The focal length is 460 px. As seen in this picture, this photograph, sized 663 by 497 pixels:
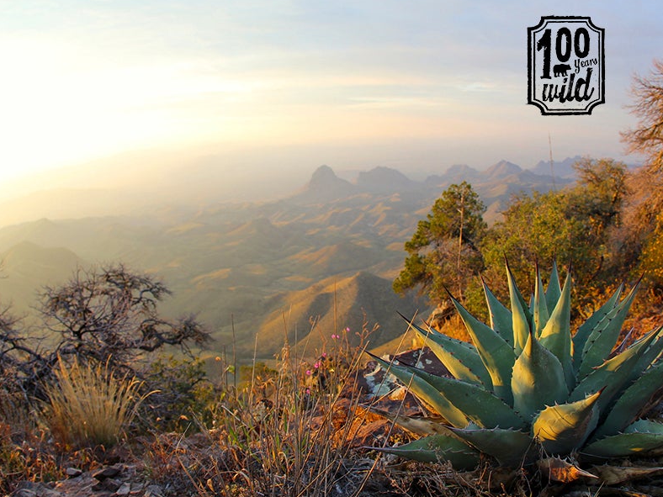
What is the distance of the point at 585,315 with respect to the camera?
28.7ft

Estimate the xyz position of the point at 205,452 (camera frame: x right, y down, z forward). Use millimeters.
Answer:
(-848, 1375, 3112)

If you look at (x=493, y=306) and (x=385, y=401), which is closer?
(x=493, y=306)

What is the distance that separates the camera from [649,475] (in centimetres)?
223

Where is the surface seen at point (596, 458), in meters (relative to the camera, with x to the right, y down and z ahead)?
(1.34, 1.07, 2.34)

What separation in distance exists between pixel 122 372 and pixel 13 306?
4.25 metres

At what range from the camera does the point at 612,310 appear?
285 cm

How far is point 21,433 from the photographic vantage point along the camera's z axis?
15.0 ft

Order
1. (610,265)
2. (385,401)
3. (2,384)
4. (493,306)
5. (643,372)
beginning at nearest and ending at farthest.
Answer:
(643,372) < (493,306) < (385,401) < (2,384) < (610,265)

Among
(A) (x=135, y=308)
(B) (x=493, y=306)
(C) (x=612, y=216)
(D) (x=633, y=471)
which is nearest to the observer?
(D) (x=633, y=471)

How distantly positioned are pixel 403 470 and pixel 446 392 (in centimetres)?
58

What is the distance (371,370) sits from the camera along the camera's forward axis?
556cm

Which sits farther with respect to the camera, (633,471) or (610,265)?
(610,265)

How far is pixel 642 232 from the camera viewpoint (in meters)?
17.3

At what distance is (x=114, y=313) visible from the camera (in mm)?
8728

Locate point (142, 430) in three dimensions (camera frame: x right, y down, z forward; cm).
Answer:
(-255, 246, 622)

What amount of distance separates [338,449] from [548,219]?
13480 mm

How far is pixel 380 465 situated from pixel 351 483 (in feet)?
0.68

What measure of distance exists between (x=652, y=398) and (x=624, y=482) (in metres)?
0.53

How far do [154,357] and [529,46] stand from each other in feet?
33.2

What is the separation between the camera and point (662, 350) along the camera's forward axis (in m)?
2.62

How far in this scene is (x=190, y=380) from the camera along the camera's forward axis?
1416cm

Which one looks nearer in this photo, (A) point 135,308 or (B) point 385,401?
(B) point 385,401
